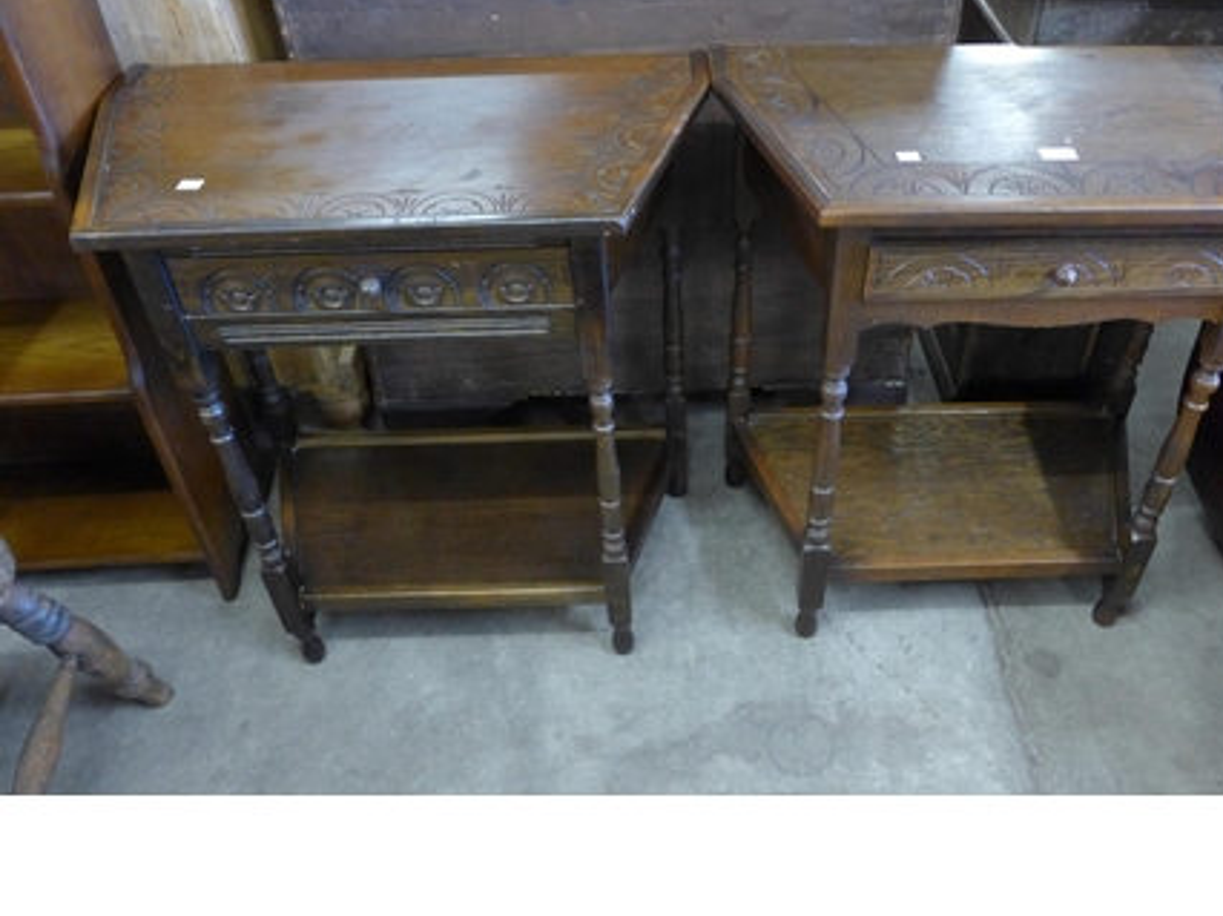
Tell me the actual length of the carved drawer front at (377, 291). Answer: 0.46 m
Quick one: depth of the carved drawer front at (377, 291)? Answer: 1.44 m
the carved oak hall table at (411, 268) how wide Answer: 0.73 m
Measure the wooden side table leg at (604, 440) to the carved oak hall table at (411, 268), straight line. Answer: 0.35 m
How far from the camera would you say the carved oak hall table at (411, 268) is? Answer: 1.43 m
